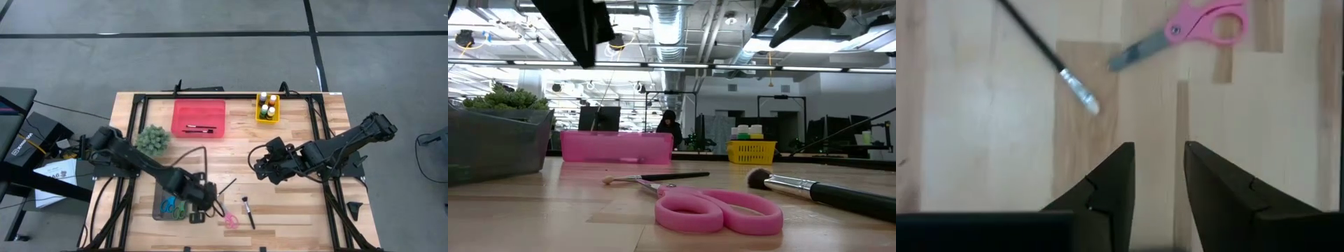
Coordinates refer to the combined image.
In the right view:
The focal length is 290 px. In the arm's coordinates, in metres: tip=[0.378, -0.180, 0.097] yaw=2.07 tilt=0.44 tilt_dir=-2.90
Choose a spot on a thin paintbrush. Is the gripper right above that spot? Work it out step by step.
Thin paintbrush: pixel (1027, 32)
Spot straight below the gripper: (1134, 142)
Error right in the picture ≈ -0.077 m
Error up in the picture ≈ 0.078 m
Picture right, in the arm's axes = (cos(yaw), sin(yaw)) = (cos(2.07), sin(2.07)) = (-0.479, 0.878)
Picture up, in the arm's axes = (-sin(yaw), cos(yaw)) = (-0.878, -0.479)
Move = error right · picture right + error up · picture up = -0.077 · (-0.479, 0.878) + 0.078 · (-0.878, -0.479) = (-0.032, -0.105) m
New position = tip + move = (0.378, -0.180) + (-0.032, -0.105) = (0.346, -0.285) m
Distance to move = √((-0.032)² + (-0.105)²) = 0.110 m
Lined up (within 0.02 m)? 0.110 ≥ 0.02, so no
